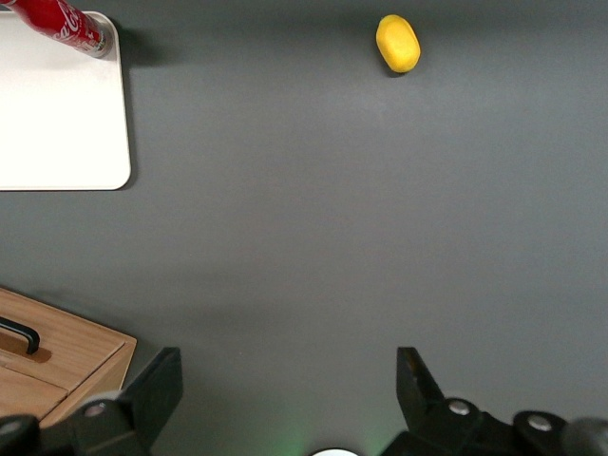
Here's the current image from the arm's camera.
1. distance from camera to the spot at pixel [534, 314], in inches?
Roughly 26.0 inches.
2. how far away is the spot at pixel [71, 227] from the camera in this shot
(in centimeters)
That's 62.0 centimeters.
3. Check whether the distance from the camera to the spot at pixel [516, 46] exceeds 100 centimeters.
no
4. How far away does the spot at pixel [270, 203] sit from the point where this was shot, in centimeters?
I'd estimate 61.6 centimeters.
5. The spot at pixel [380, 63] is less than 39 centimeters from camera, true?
no
